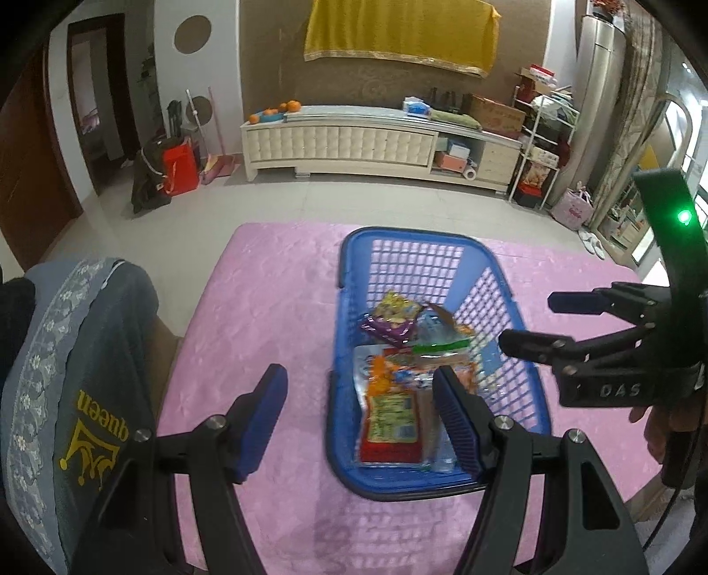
### Quick one: the white cabinet @ (354, 142) or the pink tablecloth @ (266, 310), which is farther out from the camera?
the white cabinet

### Tell me how far into the scene the spot at (277, 392) sits, measured from the camera. (in mm)
around 104 mm

### please estimate depth for the spot at (479, 167)
(in mm)
around 1394 mm

### Which is at a greater distance from the camera, the spot at (386, 454) or the spot at (198, 331)?
the spot at (198, 331)

### how far away is the white cabinet @ (354, 142) from the pink tablecloth @ (266, 310)
(in mm)
around 1265 mm

